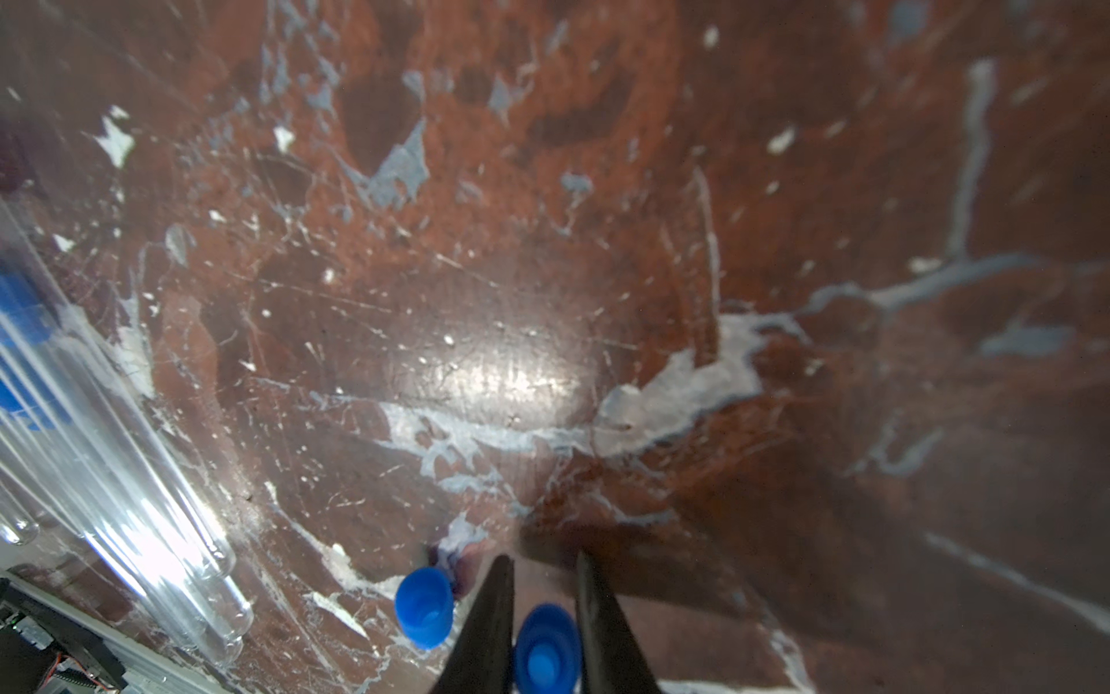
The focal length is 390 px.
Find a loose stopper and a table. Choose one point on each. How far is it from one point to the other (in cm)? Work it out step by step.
Loose stopper: at (422, 606), depth ≈ 10.8 cm
Table: at (781, 178), depth ≈ 5.1 cm
Offset across the image ≈ 10.9 cm
Depth offset = 10.8 - 5.1 = 5.7 cm
Distance = √(offset across the image² + depth offset²) = √(10.9² + 5.7²) = 12.3 cm
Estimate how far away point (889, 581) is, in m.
0.070
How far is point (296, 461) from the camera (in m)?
0.120
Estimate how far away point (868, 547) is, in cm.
6.9
